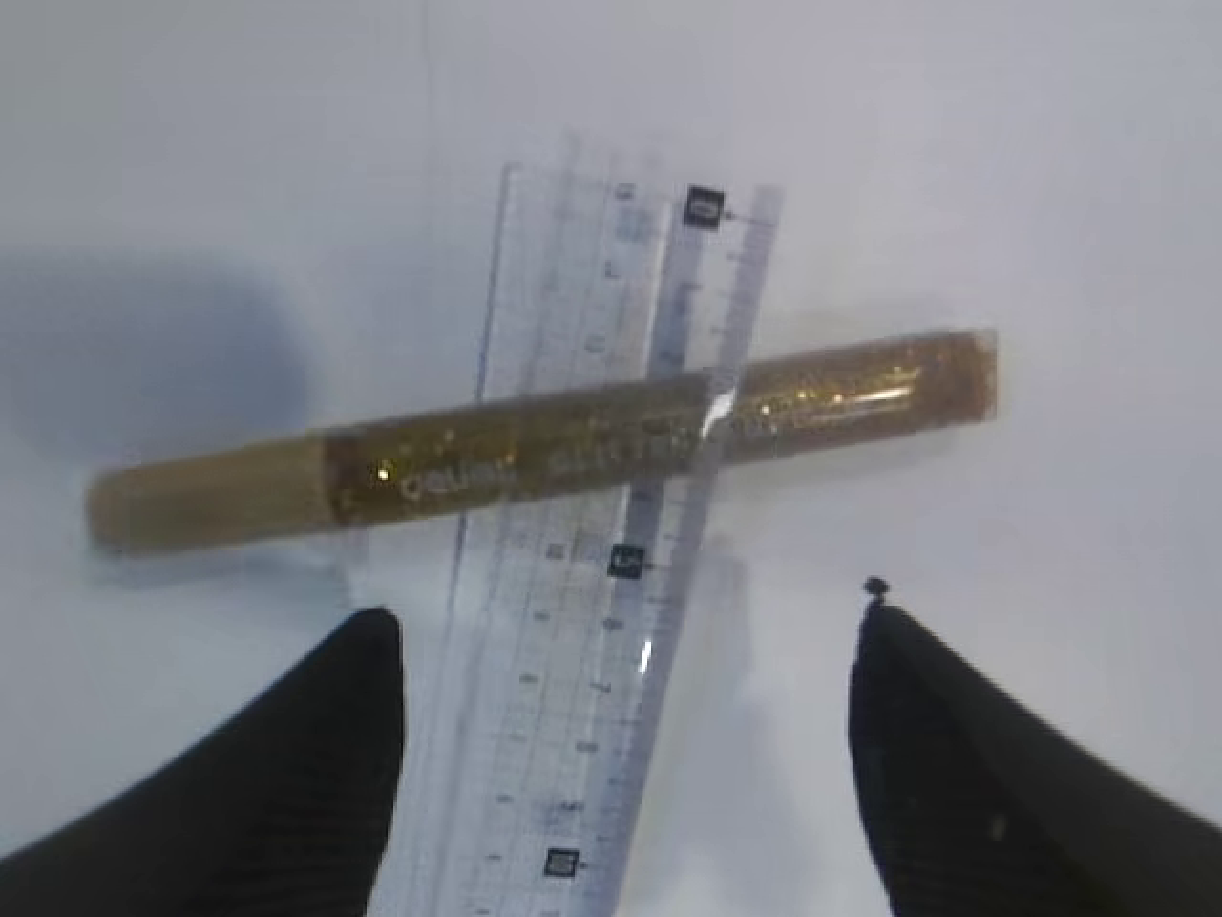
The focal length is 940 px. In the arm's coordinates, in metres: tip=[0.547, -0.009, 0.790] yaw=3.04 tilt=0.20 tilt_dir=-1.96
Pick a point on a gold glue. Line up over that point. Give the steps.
Gold glue: at (554, 457)
Going straight down, the gripper lands at: (617, 600)
Error right in the image ~ -0.009 m
Error up in the image ~ 0.024 m
Image right, in the arm's axes = (cos(yaw), sin(yaw)) = (cos(3.04), sin(3.04)) = (-0.995, 0.101)
Image up, in the arm's axes = (-sin(yaw), cos(yaw)) = (-0.101, -0.995)
Move = error right * image right + error up * image up = -0.009 * (-0.995, 0.101) + 0.024 * (-0.101, -0.995) = (0.007, -0.025) m
New position = tip + move = (0.547, -0.009) + (0.007, -0.025) = (0.554, -0.034) m
Length of the move = sqrt(0.007**2 + (-0.025)**2) = 0.026 m
Already lined up (within 0.02 m)? 0.026 >= 0.02, so no
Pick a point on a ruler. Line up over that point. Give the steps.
Ruler: at (573, 725)
Going straight down, the gripper lands at: (617, 600)
Error right in the image ~ -0.006 m
Error up in the image ~ -0.020 m
Image right, in the arm's axes = (cos(yaw), sin(yaw)) = (cos(3.04), sin(3.04)) = (-0.995, 0.101)
Image up, in the arm's axes = (-sin(yaw), cos(yaw)) = (-0.101, -0.995)
Move = error right * image right + error up * image up = -0.006 * (-0.995, 0.101) + (-0.020) * (-0.101, -0.995) = (0.008, 0.019) m
New position = tip + move = (0.547, -0.009) + (0.008, 0.019) = (0.555, 0.010) m
Length of the move = sqrt(0.008**2 + 0.019**2) = 0.021 m
Already lined up (within 0.02 m)? 0.021 >= 0.02, so no
